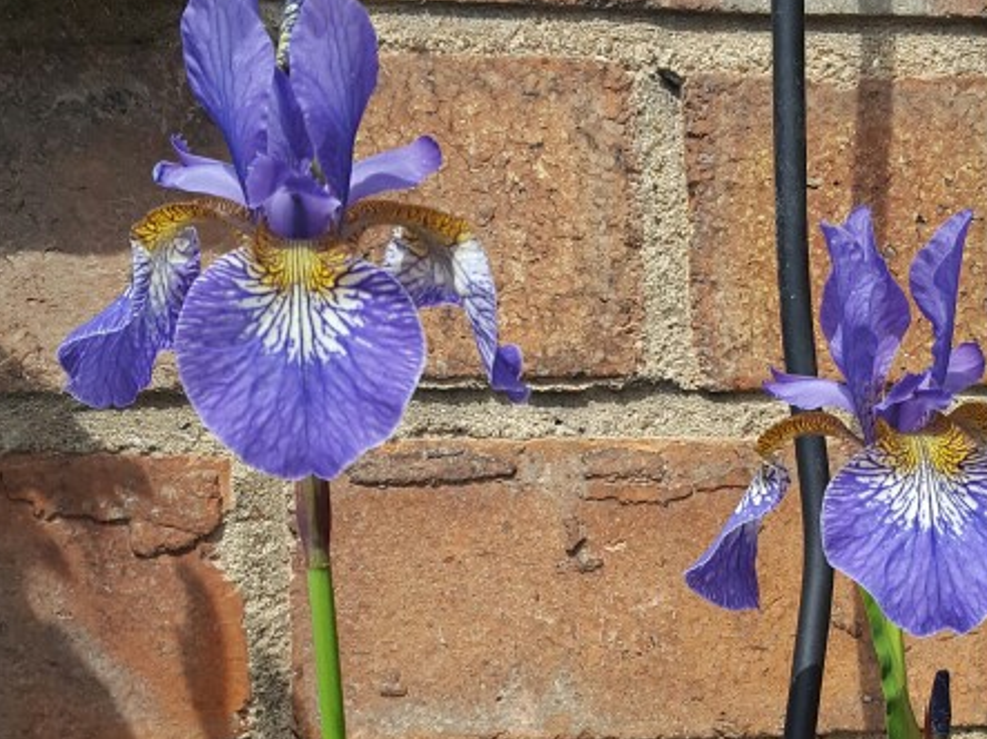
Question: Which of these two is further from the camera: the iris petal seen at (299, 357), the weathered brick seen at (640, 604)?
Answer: Farther: the weathered brick

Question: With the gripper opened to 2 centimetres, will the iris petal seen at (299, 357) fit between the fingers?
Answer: Nope

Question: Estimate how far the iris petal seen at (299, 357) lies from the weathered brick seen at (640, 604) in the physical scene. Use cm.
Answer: Straight line: 25.5 centimetres.

